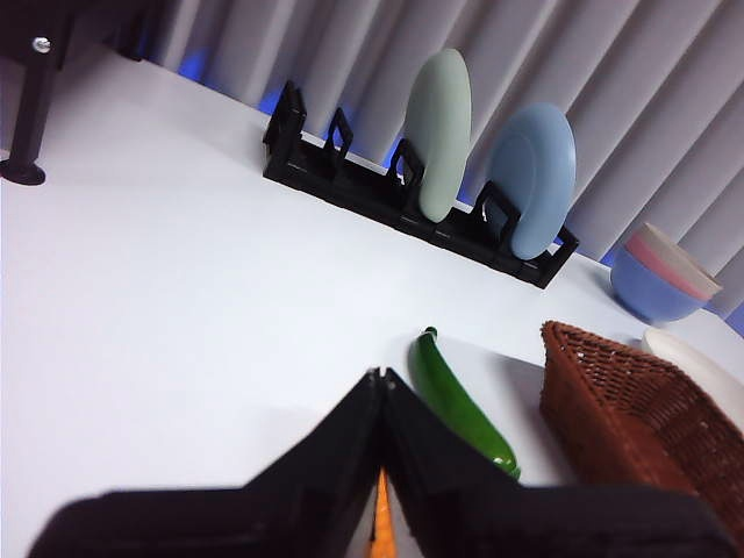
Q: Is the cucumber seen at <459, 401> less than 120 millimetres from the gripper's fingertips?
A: No
